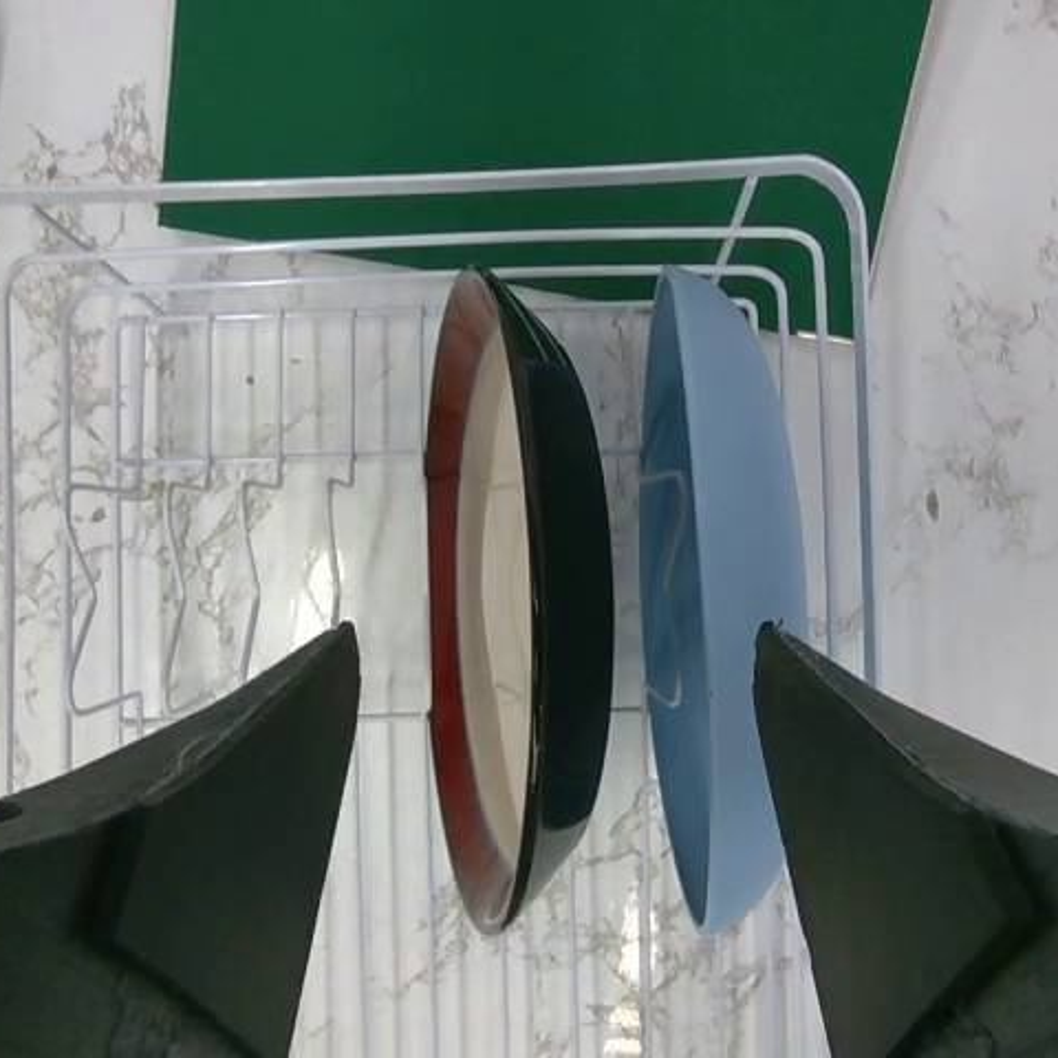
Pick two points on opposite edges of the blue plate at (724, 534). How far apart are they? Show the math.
Physical span ≈ 16.9 cm
Edges: (707, 281), (740, 915)
Apparent span = √((740 − 707)² + (915 − 281)²) = 635 px
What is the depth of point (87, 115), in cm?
39.3
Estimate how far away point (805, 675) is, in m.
0.118
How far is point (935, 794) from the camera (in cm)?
7.9
